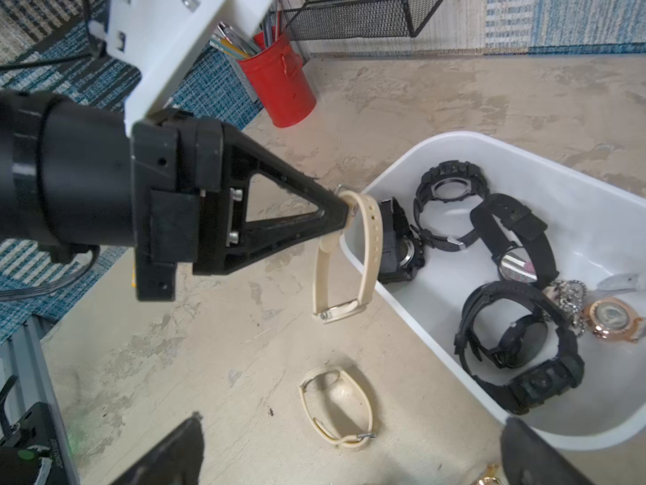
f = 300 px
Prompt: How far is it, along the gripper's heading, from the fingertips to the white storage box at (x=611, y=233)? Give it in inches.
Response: That'd be 6.0in.

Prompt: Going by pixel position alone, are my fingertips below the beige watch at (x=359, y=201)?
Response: Yes.

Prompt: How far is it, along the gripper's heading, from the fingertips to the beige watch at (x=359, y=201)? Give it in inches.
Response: That'd be 5.2in.

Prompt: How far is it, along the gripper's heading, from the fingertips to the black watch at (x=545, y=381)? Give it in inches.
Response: That'd be 2.8in.

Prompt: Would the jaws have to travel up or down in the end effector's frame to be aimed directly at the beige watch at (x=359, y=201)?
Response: It's up in the gripper's frame.

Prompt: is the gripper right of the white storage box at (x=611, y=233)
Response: No.

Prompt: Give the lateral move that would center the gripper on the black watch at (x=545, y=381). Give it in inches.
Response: Approximately 4.4in right.

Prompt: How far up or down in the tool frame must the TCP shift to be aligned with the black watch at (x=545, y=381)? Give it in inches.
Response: Go 1.9in down.

